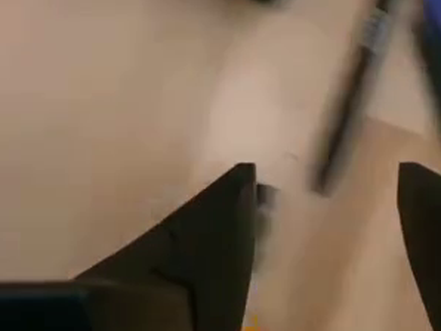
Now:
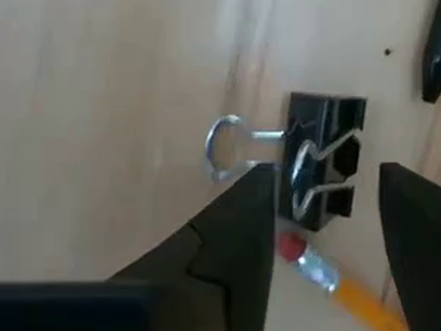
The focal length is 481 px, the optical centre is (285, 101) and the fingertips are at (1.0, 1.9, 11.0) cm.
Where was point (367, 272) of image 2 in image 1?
[267, 328]
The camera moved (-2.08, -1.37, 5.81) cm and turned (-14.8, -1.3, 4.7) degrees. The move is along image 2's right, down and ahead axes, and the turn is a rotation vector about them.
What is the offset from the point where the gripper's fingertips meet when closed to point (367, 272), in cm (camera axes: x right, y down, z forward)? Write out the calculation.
Match in image 1: (267, 328)
Lens distortion: small
With the camera's turn undone = (267, 328) rotated by (14.8, 1.3, -4.7) degrees = (291, 190)
Disparity in y = 190 − 272 = -82 px
Pixels from centre = 190 − 101 = 89 px
Depth = (focal length × move down − pixels from centre × move ahead) / disparity = (481 × (-1.37) − 89 × 5.81) / (-82) = (-658.97 − 517.09) / (-82) = -1176.06 / (-82) = 14.3 cm
Right of the camera = (x − centre x) × depth / focal length = (367 − 285) × 14.3 / 481 = 2.4 cm
Down from the camera = (y − centre y) × depth / focal length = (272 − 101) × 14.3 / 481 = 5.1 cm
From the fingertips = (right, down, depth) − fingertips = (2.4, 5.1, 14.3) − (1.0, 1.9, 11.0) = (1.4, 3.2, 3.3) cm
Between the fingers? no
